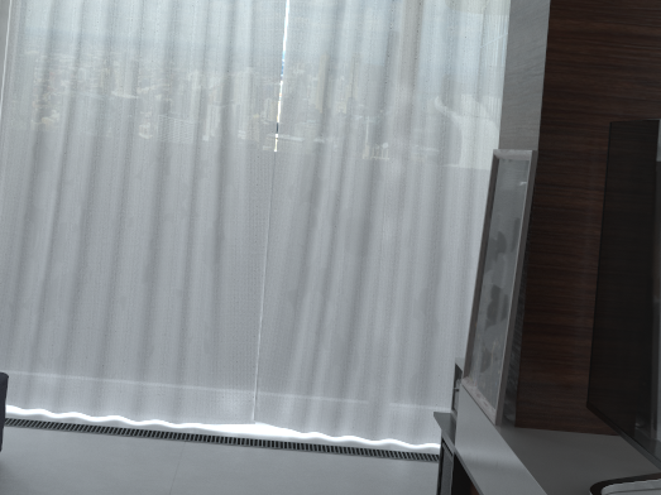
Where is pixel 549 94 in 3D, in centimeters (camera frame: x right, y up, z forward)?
(56, 39, 283)

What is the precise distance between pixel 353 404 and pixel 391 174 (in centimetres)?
94

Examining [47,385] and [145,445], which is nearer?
[145,445]

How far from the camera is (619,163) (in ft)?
8.73

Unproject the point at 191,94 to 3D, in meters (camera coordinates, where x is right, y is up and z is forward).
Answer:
(-0.56, 0.62, 4.48)

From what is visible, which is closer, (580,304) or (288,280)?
(580,304)

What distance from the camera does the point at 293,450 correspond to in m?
4.38

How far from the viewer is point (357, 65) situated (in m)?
4.46

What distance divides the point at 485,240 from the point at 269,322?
145cm

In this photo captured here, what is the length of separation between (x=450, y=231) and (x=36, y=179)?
5.52 ft

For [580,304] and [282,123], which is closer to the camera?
[580,304]

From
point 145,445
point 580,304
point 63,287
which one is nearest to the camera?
point 580,304

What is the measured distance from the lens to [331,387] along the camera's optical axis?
4599mm

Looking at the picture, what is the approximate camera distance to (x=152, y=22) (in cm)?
444

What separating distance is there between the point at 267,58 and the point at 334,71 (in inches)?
11.0

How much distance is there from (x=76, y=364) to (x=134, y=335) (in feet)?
0.85

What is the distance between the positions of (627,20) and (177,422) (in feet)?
8.35

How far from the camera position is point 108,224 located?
4500mm

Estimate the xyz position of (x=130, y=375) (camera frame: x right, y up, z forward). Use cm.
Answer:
(-81, -51, 455)

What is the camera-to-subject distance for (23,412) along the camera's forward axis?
179 inches

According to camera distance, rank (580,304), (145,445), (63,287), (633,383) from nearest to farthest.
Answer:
(633,383) < (580,304) < (145,445) < (63,287)

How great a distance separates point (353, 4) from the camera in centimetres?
448

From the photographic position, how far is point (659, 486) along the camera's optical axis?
247cm
